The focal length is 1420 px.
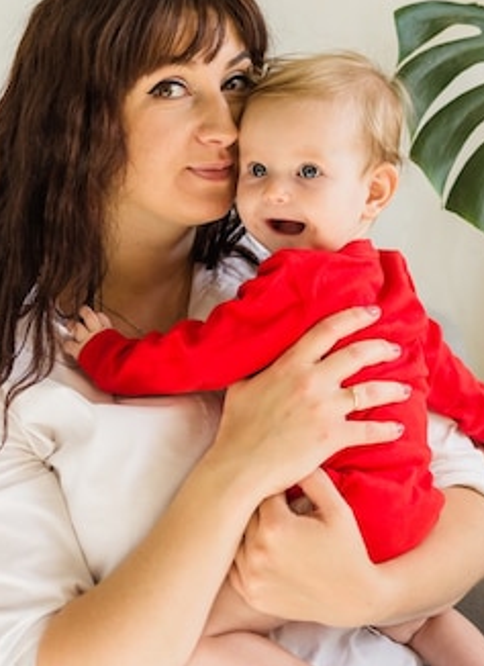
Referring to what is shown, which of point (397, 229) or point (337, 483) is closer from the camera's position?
point (337, 483)

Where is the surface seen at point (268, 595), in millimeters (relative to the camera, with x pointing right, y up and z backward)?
(25, -253, -1381)

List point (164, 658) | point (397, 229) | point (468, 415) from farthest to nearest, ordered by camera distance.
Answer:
point (397, 229) > point (468, 415) > point (164, 658)

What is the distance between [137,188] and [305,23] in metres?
0.85

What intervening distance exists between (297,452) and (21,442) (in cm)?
29

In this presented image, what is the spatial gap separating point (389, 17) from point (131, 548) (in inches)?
50.2

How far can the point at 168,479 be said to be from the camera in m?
1.45

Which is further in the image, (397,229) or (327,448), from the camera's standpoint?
(397,229)

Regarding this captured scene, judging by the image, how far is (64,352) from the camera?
1.51 meters

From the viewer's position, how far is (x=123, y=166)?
1549 mm

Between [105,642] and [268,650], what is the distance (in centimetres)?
18

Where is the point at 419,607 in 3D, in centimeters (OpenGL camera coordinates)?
(18, -28, -149)

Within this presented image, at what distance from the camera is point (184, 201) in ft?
5.05

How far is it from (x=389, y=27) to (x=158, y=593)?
1361mm

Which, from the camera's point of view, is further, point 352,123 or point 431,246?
point 431,246

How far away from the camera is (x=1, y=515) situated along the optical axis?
140cm

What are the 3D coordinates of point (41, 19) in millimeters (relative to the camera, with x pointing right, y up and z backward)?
(-224, 351, -1578)

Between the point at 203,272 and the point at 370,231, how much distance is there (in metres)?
0.74

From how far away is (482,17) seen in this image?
75.8 inches

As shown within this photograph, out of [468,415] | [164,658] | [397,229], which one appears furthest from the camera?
[397,229]

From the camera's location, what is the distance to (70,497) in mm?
1434

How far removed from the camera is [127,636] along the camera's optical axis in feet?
4.26

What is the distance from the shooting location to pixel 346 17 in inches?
92.6
